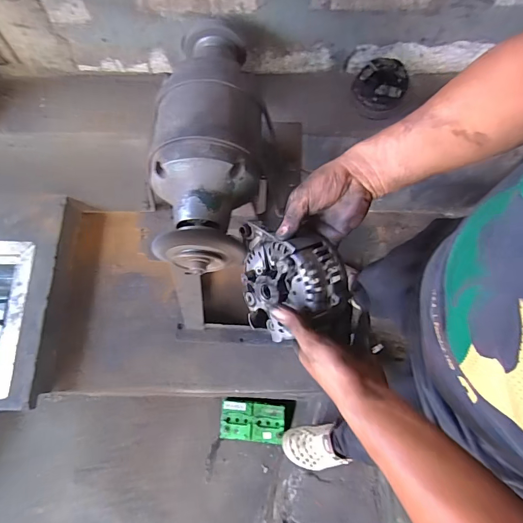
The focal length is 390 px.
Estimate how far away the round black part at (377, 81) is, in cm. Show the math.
Edge pixels: (352, 84), (409, 84)
Real span ≈ 14.7 cm
Apparent span = 409 - 352 = 57 px
Depth = focal length × real span / apparent span = 390 × 14.7 / 57 = 100.6 cm
